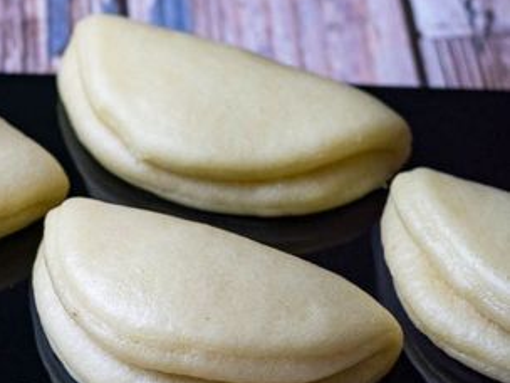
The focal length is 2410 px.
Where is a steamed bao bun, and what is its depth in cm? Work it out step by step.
Location: (202, 323)
Opposite edges: (34, 276), (383, 373)
Apparent size = √((383 - 34)² + (373 - 276)²) = 362 px
True size ≈ 9.0 cm
Depth = focal length · true size / apparent size = 2410 · 9.0 / 362 = 59.9 cm
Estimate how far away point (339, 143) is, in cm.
64.5
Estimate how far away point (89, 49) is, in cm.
67.2
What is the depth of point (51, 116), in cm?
67.6
